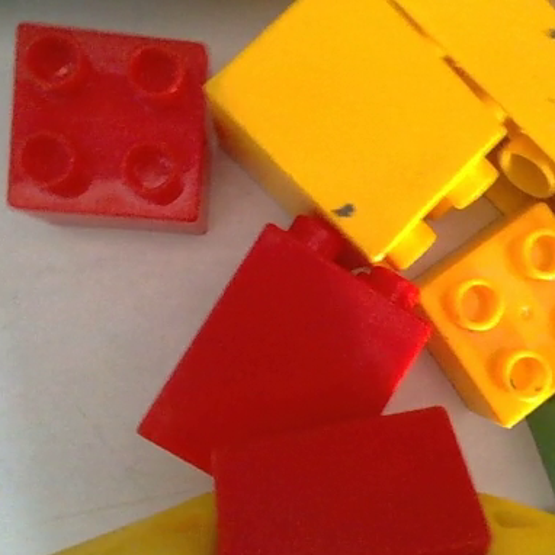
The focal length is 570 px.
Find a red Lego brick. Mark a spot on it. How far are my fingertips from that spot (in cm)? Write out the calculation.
Where the fingertips would meet: at (350, 522), depth ≈ 9.4 cm
Red Lego brick: at (109, 135), depth ≈ 9.6 cm
Forward = object depth − fingertip depth = 9.6 − 9.4 = 0.2 cm
Right of the fingertips ≈ -4.1 cm
Down from the fingertips ≈ -6.4 cm
Total distance = √(forward² + right² + down²) = √(0.2² + (-4.1)² + (-6.4)²) = 7.6 cm
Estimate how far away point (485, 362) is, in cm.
10.5
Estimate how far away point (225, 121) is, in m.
0.094
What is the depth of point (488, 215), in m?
0.126
